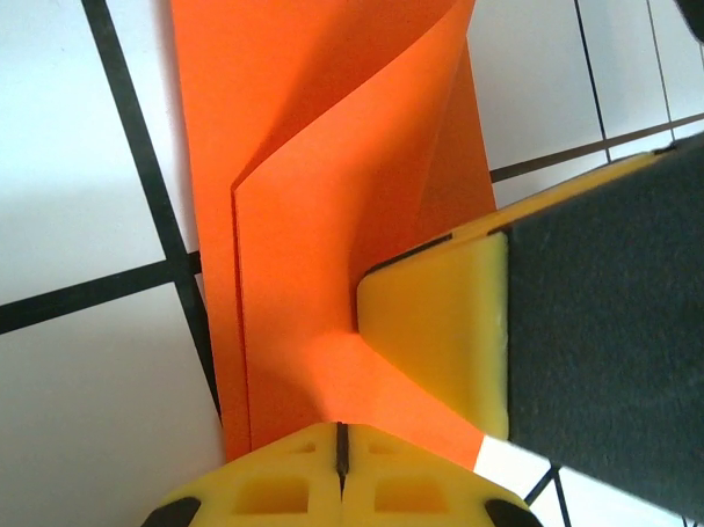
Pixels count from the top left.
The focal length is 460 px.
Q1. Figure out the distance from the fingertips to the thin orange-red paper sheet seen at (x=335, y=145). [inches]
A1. Approximately 2.5 in

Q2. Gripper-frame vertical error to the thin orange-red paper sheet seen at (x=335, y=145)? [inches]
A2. Up: 2.1 in

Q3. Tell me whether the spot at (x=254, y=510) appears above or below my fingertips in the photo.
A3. Below

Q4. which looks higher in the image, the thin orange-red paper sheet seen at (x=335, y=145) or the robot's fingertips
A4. The thin orange-red paper sheet seen at (x=335, y=145)

